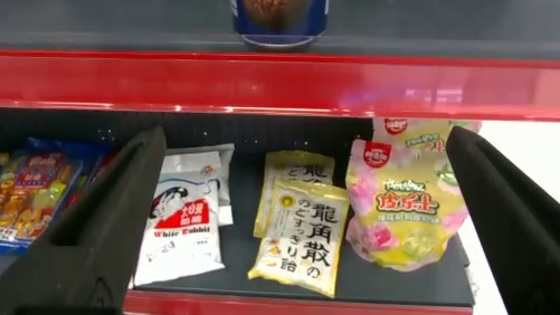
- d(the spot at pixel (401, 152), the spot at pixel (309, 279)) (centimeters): 23.5
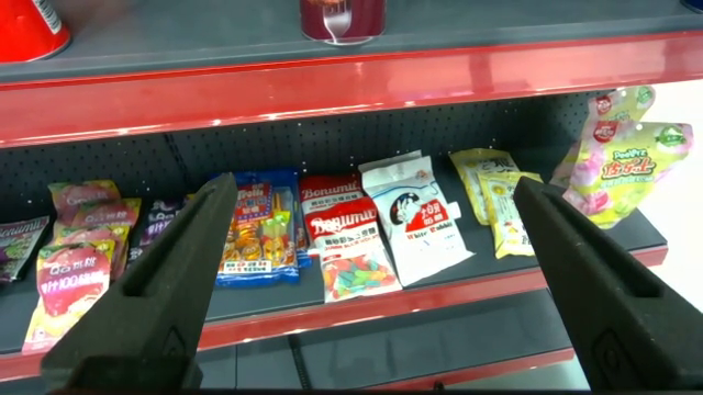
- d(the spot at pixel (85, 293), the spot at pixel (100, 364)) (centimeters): 62.5
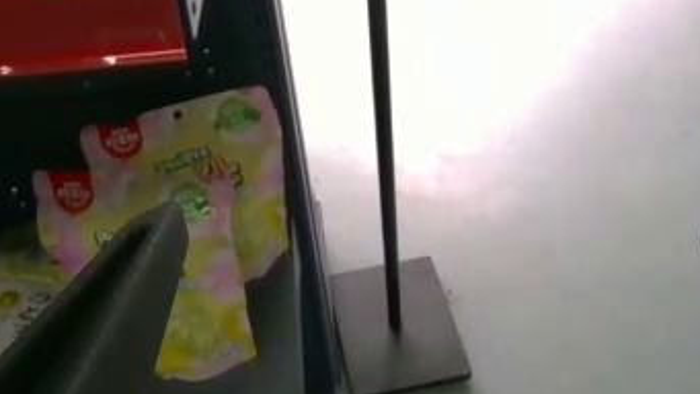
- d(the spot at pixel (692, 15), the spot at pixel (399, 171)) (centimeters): 109.6
